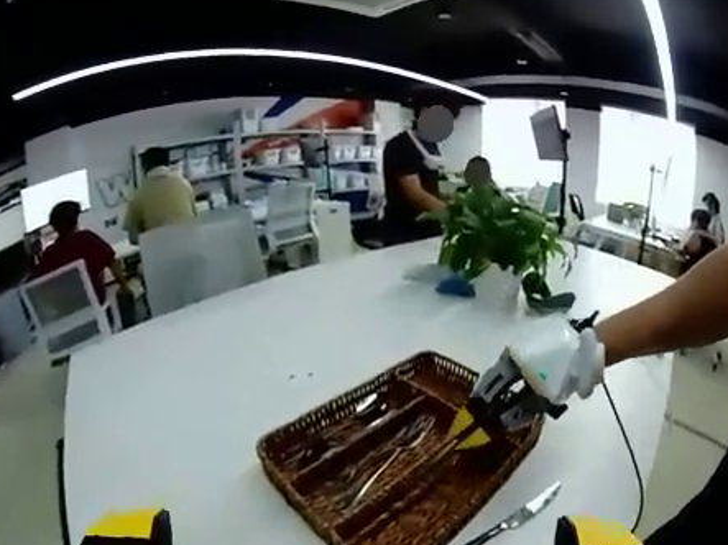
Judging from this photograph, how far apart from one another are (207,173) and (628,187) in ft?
18.83

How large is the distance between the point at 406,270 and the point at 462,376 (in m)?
0.68

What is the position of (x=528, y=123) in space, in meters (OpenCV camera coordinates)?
(2.500, -2.481, 4.700)

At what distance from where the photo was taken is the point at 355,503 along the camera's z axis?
35.1 cm

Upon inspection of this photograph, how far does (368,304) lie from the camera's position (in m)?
0.94

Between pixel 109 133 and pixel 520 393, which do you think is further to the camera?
pixel 109 133

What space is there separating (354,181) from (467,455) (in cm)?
545.0

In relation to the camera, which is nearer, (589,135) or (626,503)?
(626,503)

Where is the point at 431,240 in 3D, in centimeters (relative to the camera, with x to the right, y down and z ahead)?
(31.9, -15.9, 164.0)

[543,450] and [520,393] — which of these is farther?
[543,450]

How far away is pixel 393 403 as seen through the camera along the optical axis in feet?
1.74

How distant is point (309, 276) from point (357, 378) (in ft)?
2.08

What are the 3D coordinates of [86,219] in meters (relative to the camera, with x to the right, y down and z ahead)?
(-3.798, -1.006, 3.665)

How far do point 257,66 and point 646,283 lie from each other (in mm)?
4930

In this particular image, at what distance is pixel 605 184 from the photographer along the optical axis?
3992 mm

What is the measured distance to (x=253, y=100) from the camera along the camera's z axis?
462.0 cm

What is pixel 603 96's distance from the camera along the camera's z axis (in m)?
3.59

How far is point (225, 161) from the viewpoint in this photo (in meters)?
4.58

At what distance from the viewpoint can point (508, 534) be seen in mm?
291

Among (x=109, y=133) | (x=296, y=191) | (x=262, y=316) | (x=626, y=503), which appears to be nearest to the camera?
(x=626, y=503)

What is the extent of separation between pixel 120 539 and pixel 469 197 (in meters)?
0.94

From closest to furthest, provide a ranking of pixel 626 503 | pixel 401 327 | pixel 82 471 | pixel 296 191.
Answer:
pixel 626 503
pixel 82 471
pixel 401 327
pixel 296 191

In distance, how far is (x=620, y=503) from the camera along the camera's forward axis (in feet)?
0.97
